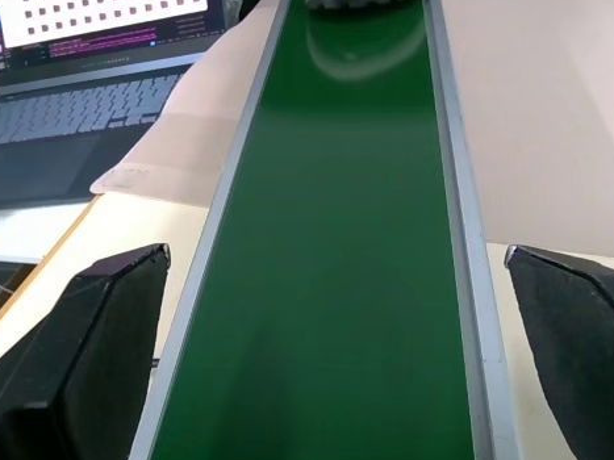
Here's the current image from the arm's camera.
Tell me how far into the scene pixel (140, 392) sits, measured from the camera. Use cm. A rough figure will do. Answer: About 8 centimetres.
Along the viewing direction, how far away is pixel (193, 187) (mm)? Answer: About 310 millimetres.
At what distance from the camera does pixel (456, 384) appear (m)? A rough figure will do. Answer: About 0.12 metres.
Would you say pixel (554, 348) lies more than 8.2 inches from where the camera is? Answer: No.
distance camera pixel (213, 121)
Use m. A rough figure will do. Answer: About 0.36 metres.
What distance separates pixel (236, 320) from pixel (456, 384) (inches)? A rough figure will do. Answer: About 2 inches.
